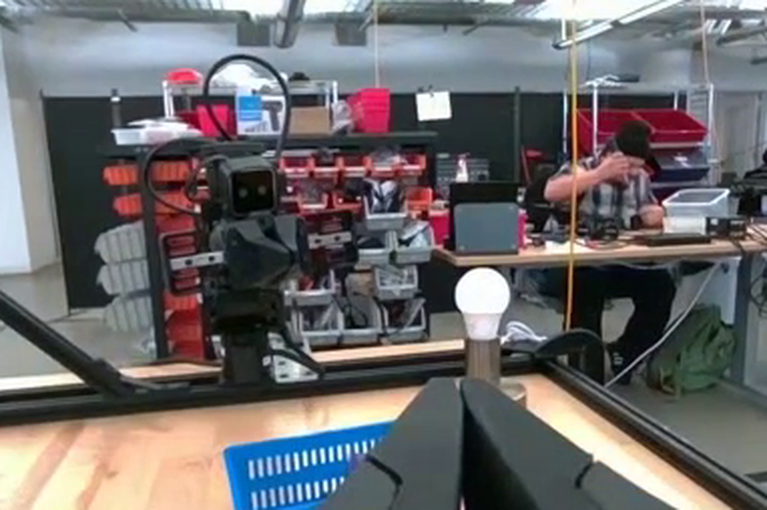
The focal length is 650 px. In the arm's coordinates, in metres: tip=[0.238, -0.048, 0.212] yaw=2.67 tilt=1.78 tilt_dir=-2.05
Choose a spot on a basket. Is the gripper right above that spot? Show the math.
Basket: pixel (290, 470)
Spot straight below the gripper: below the image
Offset right in the image ≈ -0.096 m
Offset up in the image ≈ 0.375 m
Image right, in the arm's axes = (cos(yaw), sin(yaw)) = (cos(2.67), sin(2.67)) = (-0.891, 0.454)
Image up, in the arm's axes = (-sin(yaw), cos(yaw)) = (-0.454, -0.891)
Move = offset right × image right + offset up × image up = -0.096 × (-0.891, 0.454) + 0.375 × (-0.454, -0.891) = (-0.085, -0.378) m
New position = tip + move = (0.238, -0.048) + (-0.085, -0.378) = (0.153, -0.426) m
Length of the move = √((-0.085)² + (-0.378)²) = 0.387 m
Lined up (within 0.02 m)? 0.387 ≥ 0.02, so no
